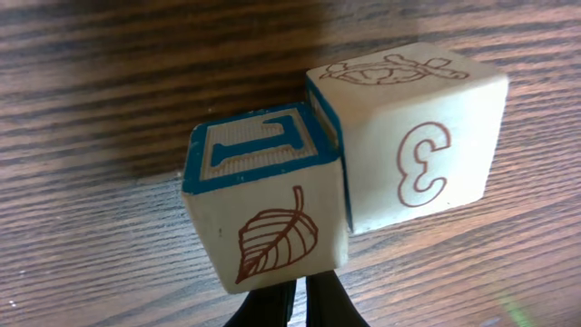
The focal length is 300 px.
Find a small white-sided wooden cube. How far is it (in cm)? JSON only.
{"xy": [406, 100], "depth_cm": 5.2}
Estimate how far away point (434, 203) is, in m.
0.06
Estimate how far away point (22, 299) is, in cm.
9.9
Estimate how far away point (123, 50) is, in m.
0.06
